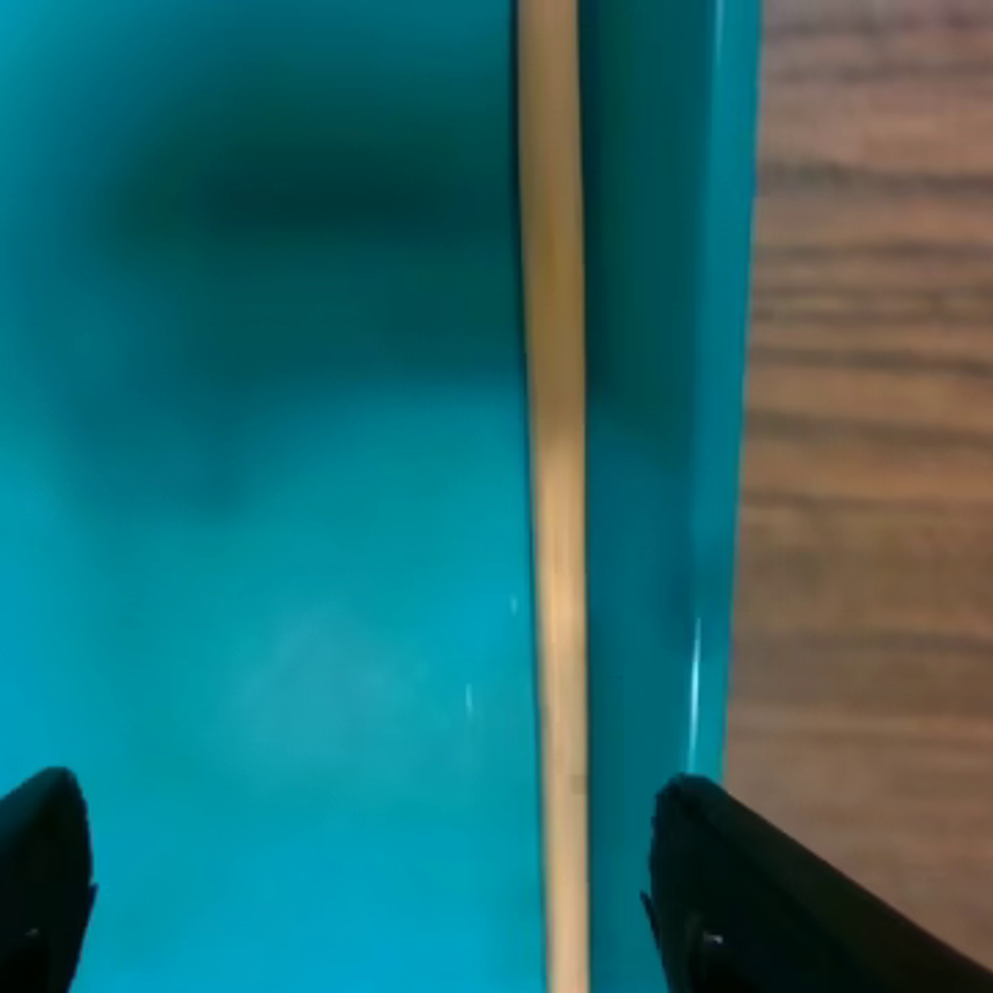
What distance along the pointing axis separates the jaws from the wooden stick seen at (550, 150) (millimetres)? 40 mm
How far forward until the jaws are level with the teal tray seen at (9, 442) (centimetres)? 4.3 cm
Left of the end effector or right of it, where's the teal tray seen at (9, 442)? left
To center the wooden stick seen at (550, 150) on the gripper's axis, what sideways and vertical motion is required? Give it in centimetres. 2.1 cm to the right, 6.4 cm up
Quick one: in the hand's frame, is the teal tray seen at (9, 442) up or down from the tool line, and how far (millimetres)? 26 mm up
